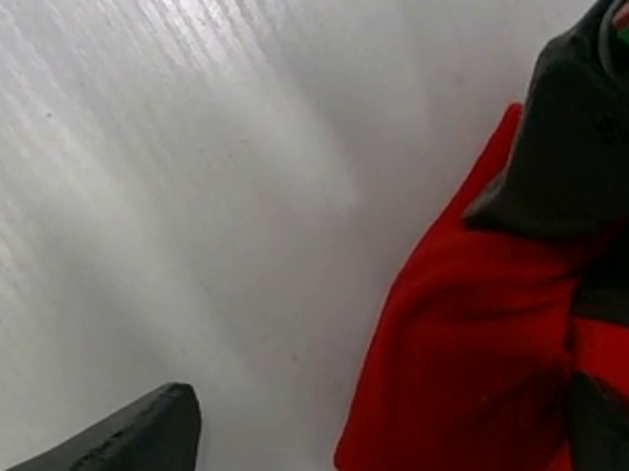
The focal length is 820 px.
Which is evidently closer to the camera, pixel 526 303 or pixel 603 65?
pixel 603 65

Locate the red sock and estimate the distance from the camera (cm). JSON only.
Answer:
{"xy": [457, 370], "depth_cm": 14.7}

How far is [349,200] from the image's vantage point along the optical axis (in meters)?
0.170

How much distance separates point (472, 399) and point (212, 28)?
86 mm

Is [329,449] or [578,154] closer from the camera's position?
[578,154]

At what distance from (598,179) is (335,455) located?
0.093m

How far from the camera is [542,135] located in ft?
0.321

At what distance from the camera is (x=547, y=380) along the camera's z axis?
0.147 meters

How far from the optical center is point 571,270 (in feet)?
0.444

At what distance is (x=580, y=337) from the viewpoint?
0.527ft

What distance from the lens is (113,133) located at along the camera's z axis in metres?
0.161

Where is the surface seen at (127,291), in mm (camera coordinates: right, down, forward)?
(-36, 11, 163)

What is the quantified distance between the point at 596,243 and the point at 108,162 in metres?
0.091

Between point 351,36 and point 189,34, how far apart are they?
0.104ft

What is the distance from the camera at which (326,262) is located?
170mm

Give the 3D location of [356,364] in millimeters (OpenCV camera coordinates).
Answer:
(9, 27, 172)

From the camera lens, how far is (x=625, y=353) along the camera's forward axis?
0.169 metres

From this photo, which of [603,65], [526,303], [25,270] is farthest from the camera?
[25,270]
